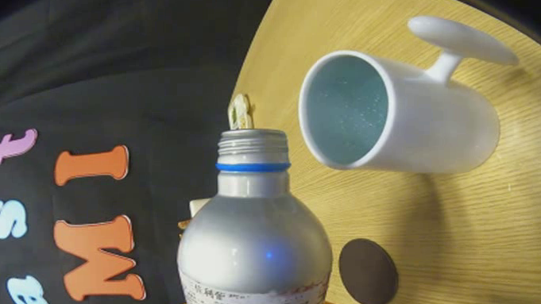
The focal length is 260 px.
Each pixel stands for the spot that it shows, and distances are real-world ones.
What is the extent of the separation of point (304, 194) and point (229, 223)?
0.22 meters

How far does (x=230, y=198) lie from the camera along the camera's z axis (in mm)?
92

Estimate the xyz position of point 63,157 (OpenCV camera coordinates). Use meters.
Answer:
(-0.565, -0.025, 0.559)

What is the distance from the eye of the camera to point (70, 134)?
58.2 centimetres

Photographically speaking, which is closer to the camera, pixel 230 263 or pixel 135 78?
pixel 230 263

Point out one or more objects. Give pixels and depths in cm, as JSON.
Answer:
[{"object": "bottle", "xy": [254, 252], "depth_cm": 7.7}]

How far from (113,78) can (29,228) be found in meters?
0.56

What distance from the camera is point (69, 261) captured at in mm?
491

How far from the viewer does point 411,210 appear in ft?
0.50

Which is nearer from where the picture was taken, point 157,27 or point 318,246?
point 318,246

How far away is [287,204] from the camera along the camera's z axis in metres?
0.09

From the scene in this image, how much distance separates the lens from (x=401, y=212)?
0.16 metres

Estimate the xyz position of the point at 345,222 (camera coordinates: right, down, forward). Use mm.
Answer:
(70, 70, 221)

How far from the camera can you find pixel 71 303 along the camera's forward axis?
0.45 meters

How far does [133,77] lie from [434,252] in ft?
2.66

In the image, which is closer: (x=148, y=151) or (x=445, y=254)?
(x=445, y=254)

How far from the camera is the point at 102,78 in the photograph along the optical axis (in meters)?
0.64

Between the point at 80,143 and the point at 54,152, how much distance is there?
91mm
